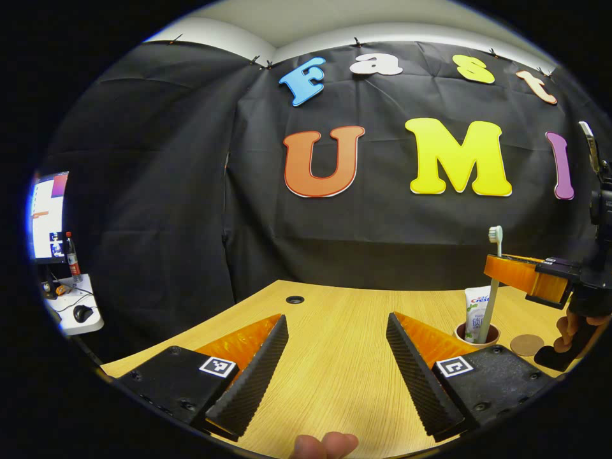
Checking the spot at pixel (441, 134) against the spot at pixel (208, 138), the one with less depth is the spot at pixel (441, 134).
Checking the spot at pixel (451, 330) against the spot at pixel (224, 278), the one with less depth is the spot at pixel (451, 330).
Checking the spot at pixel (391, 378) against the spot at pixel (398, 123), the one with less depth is the spot at pixel (391, 378).
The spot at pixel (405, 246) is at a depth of 21.2 in.
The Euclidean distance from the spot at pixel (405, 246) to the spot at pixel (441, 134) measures 16.6 in.
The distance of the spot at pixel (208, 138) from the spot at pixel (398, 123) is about 26.8 in.
